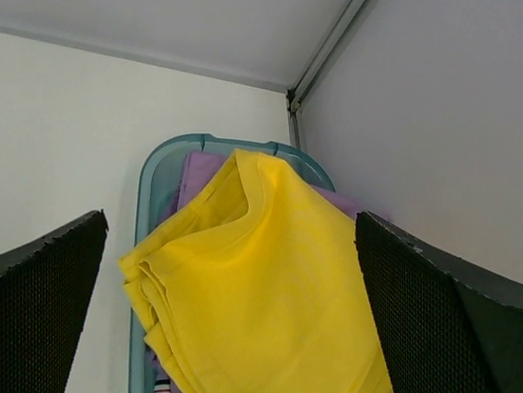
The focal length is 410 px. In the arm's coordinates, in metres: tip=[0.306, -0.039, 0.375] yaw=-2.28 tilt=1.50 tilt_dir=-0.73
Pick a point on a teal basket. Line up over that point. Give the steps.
Teal basket: at (161, 169)
Where the gripper would land: (136, 361)
Error right in the image ≈ 0.000 m
Error up in the image ≈ 0.208 m
Image right, in the arm's axes = (cos(yaw), sin(yaw)) = (cos(-2.28), sin(-2.28)) = (-0.651, -0.759)
Image up, in the arm's axes = (-sin(yaw), cos(yaw)) = (0.759, -0.651)
Move = error right × image right + error up × image up = 0.000 × (-0.651, -0.759) + 0.208 × (0.759, -0.651) = (0.158, -0.135) m
Goal = tip + move = (0.306, -0.039) + (0.158, -0.135) = (0.464, -0.174) m
Distance to move = √(0.158² + (-0.135)²) = 0.208 m
Lined up to begin with (within 0.02 m)? 0.208 ≥ 0.02, so no
